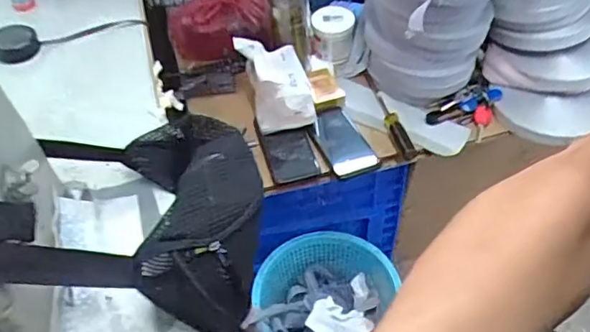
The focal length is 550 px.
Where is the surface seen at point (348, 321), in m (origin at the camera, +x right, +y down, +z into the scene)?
(0.100, 0.290, 1.024)

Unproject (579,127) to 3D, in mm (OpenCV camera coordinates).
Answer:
(465, -63, 897)

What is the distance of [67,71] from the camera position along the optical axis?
2.080 ft

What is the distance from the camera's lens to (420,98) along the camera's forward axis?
92.1 cm

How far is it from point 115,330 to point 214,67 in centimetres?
63.7

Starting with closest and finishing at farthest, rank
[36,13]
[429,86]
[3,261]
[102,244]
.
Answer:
[3,261] < [102,244] < [36,13] < [429,86]

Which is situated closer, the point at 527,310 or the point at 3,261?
the point at 527,310

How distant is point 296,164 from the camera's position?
3.194ft

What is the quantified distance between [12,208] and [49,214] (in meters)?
0.109

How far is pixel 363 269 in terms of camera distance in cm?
107.5

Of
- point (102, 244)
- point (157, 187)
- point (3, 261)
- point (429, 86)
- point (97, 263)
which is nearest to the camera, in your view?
point (3, 261)

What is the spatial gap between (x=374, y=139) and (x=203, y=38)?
1.194 ft

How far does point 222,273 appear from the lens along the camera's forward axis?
42.9cm

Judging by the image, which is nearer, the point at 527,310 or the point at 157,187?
the point at 527,310

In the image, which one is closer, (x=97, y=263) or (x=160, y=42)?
(x=97, y=263)

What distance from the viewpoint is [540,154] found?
1135 millimetres

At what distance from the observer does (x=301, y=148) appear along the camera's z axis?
0.934 metres

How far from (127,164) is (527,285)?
1.231ft

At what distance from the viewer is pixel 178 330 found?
433 millimetres

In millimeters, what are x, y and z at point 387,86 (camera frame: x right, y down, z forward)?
(160, -136, 944)

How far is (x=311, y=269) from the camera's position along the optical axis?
1.088m

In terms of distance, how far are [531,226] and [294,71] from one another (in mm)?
644

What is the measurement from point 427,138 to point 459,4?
0.216m
